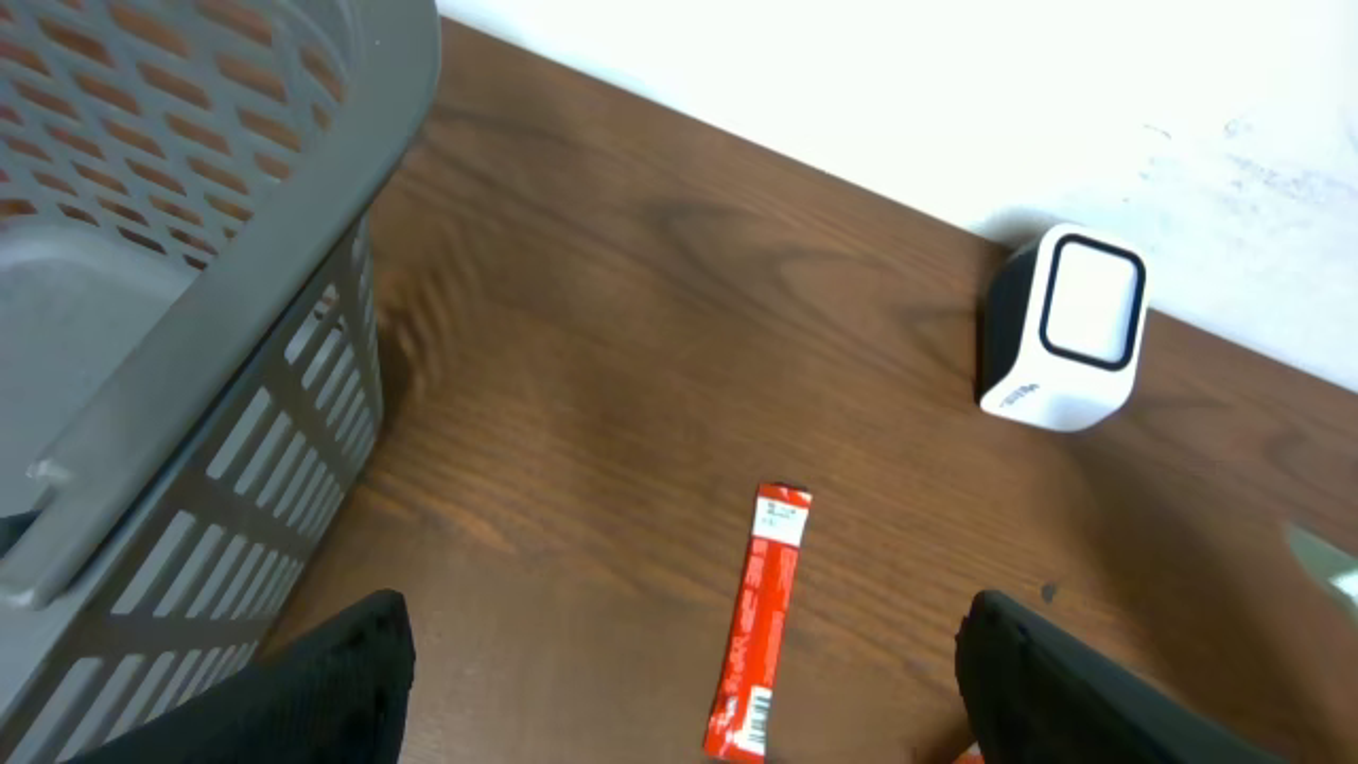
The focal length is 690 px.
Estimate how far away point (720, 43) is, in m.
0.48
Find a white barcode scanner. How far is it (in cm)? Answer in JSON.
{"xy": [1064, 319], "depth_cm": 45.5}
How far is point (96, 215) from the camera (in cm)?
34.6
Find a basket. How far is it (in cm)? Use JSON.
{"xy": [209, 117], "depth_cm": 24.8}
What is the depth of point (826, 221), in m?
0.53
